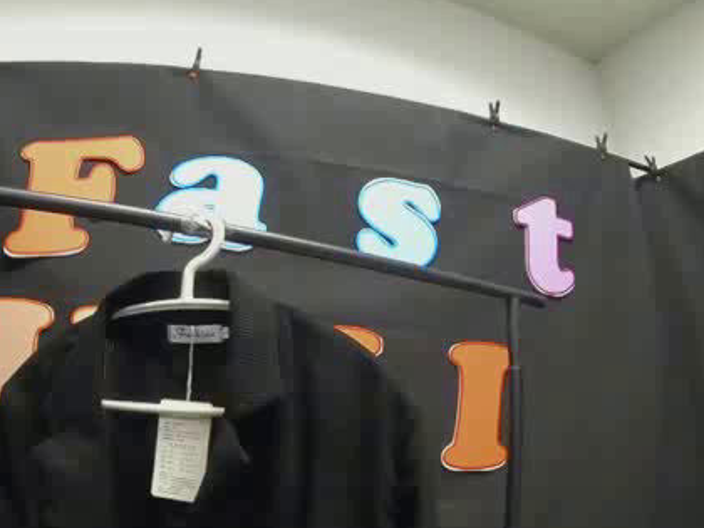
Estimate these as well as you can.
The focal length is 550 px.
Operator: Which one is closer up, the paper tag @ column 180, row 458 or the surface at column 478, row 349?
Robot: The paper tag @ column 180, row 458 is the nearer one.
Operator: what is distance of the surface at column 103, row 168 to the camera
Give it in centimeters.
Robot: 105.4 cm.
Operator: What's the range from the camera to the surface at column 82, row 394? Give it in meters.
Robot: That's 0.402 m.
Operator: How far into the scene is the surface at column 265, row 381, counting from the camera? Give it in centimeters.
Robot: Looks like 37.1 cm.
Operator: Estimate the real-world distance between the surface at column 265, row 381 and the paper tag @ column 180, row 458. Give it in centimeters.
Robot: Around 12.9 cm.
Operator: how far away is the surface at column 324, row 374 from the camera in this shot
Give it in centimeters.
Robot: It's roughly 39.2 cm from the lens.
